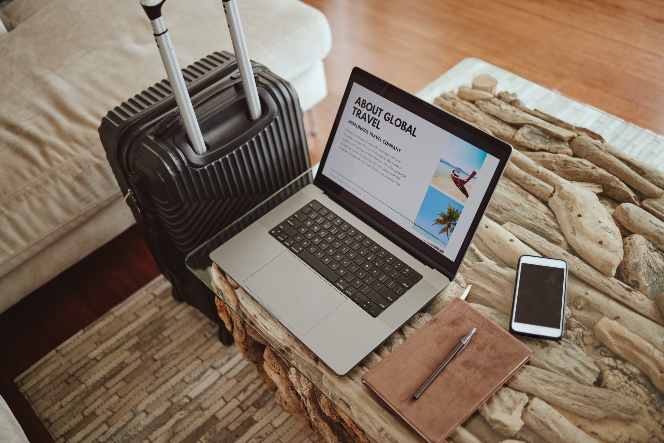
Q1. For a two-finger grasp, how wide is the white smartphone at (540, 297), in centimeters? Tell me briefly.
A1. Maybe 7.9 centimeters.

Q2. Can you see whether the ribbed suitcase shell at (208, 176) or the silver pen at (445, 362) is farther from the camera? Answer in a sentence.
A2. The ribbed suitcase shell is further away.

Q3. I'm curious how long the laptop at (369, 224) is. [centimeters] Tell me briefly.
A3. Maybe 42.6 centimeters.

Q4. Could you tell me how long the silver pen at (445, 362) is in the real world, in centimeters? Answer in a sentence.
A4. I'd guess 13.5 centimeters.

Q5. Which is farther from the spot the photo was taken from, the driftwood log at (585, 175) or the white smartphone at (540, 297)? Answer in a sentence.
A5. The driftwood log sits farther back.

